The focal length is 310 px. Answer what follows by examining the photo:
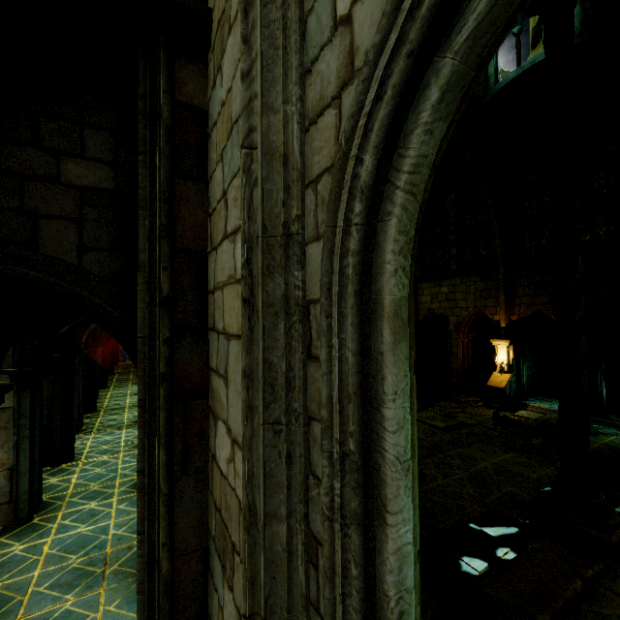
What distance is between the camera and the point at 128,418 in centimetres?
1366

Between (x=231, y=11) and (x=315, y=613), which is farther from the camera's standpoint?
(x=231, y=11)

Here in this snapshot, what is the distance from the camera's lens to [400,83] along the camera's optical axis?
4.12 feet

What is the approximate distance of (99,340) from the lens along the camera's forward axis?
1706 cm

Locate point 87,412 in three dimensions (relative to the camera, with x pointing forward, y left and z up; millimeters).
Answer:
(14352, 10293, -4732)

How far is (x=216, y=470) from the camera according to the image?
8.35ft

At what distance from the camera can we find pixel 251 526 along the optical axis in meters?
1.86

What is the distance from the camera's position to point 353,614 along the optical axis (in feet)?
4.85

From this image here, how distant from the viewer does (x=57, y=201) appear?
2.58 meters

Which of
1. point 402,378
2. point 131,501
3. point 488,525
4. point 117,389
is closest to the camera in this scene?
point 402,378

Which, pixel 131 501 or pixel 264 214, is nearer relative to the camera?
pixel 264 214

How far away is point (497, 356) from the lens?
1622 cm

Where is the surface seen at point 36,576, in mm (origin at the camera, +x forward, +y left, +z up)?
(5152, 4549, -4436)

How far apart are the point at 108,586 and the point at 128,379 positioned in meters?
20.6

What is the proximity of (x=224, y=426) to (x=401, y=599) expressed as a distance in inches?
59.4

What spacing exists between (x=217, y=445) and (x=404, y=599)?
163 centimetres

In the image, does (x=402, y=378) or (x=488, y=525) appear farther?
(x=488, y=525)

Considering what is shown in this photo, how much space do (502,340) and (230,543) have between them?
17035 mm

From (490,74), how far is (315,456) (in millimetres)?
18177

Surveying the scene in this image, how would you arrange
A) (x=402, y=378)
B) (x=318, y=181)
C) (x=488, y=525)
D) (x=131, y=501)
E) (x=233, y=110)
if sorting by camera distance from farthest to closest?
(x=131, y=501) → (x=488, y=525) → (x=233, y=110) → (x=318, y=181) → (x=402, y=378)

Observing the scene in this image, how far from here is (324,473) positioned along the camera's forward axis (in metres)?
1.61

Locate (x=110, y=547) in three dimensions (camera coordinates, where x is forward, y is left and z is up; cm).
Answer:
(581, 373, -446)

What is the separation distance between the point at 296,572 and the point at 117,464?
977cm
